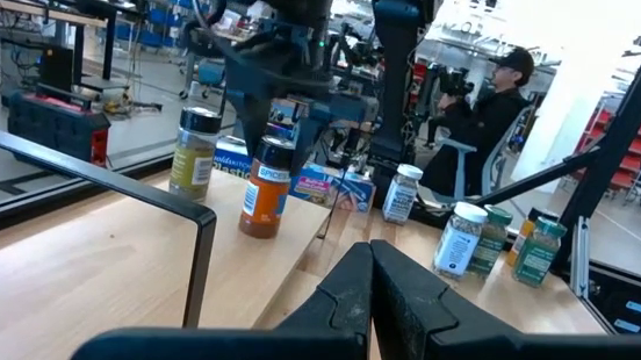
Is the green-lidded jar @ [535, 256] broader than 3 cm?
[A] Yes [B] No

[A] Yes

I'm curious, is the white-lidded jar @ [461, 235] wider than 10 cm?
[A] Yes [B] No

[B] No

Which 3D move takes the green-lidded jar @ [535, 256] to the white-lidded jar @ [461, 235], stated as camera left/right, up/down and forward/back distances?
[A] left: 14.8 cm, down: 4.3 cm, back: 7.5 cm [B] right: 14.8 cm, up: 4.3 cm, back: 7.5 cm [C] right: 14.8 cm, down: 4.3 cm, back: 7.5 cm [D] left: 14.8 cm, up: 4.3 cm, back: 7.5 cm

[D] left: 14.8 cm, up: 4.3 cm, back: 7.5 cm

